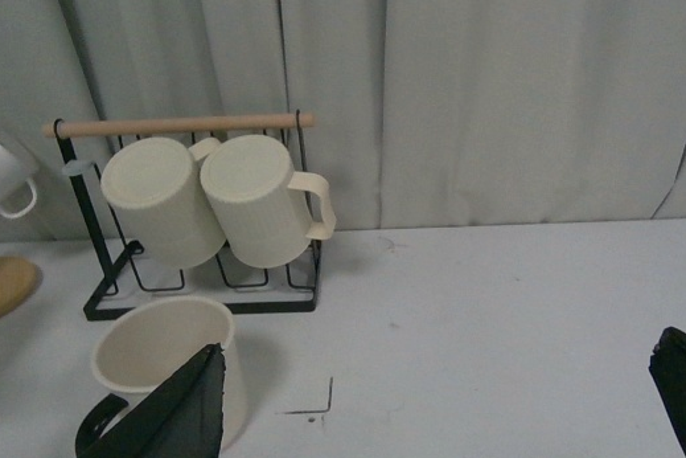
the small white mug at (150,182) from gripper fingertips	36 centimeters
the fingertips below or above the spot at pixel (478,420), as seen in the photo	above
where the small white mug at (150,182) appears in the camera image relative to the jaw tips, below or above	above
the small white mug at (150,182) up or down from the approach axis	down
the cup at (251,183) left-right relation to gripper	left
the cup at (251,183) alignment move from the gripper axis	left 10 centimeters, down 10 centimeters
